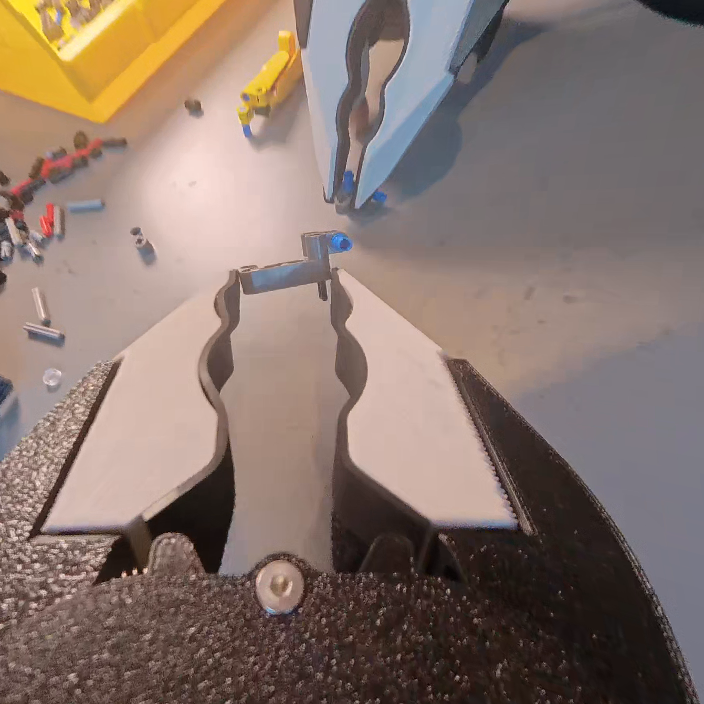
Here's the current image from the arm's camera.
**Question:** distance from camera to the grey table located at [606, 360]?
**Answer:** 6.9 inches

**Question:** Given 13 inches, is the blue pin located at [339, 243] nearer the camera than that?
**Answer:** yes

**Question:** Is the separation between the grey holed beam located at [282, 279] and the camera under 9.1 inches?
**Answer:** yes

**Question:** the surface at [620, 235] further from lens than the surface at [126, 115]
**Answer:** no

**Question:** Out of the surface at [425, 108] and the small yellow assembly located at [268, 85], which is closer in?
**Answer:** the surface at [425, 108]

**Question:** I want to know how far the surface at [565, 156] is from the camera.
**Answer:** 8.4 inches

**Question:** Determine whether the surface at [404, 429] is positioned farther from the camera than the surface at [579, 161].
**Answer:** no

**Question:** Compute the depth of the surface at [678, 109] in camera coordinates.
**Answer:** 8.6 inches

